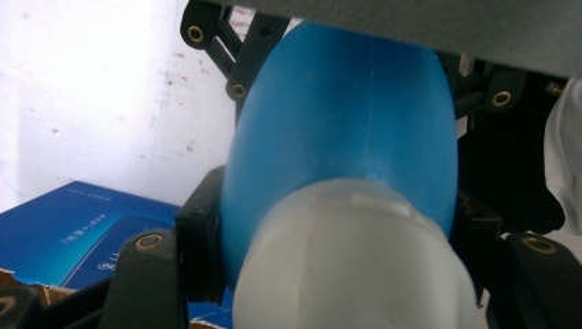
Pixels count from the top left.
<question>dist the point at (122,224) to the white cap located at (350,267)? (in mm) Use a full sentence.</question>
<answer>The vector from the point at (122,224) to the white cap located at (350,267) has a length of 315 millimeters.</answer>
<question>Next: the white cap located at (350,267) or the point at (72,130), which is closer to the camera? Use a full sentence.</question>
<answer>Of the two, the white cap located at (350,267) and the point at (72,130), the one nearest the camera is the white cap located at (350,267).</answer>
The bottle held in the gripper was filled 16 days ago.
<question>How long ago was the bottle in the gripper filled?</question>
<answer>16 days ago</answer>
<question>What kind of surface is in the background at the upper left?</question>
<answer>A white, slightly dirty surface</answer>
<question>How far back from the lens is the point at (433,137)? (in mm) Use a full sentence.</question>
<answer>From the viewpoint of this photo, the point at (433,137) is 68 millimeters away.</answer>
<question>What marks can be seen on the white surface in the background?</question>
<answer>It has small dark specks and brownish smudges scattered over it.</answer>
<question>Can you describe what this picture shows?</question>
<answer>A black gripper is holding a blue bottle with a white cap, seen from close up, with a blue printed box or packet and a white surface behind it.</answer>
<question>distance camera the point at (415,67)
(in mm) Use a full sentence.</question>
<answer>The distance from the camera to the point at (415,67) is 68 millimeters.</answer>
